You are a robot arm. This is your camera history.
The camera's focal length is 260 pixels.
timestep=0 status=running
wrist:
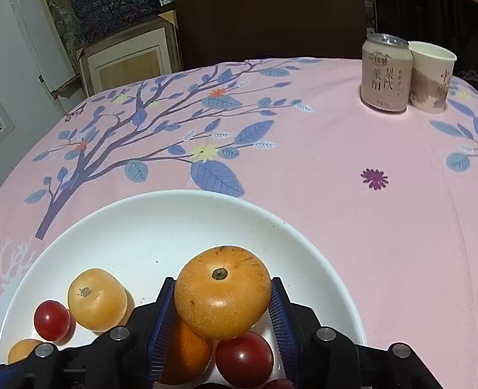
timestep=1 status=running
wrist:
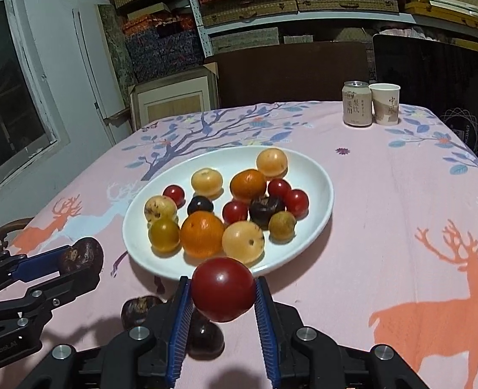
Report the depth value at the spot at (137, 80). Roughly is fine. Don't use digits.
One hundred seventy centimetres.
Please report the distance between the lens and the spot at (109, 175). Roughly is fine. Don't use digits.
Fifty-two centimetres.
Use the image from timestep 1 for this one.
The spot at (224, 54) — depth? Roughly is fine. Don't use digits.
One hundred thirty-five centimetres.
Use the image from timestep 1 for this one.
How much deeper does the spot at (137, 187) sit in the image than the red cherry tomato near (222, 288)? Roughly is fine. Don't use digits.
Thirty-four centimetres.
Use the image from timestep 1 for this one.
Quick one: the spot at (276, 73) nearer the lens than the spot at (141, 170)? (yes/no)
No.
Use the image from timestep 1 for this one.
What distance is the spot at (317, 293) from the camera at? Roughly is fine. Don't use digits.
Twenty-two centimetres.
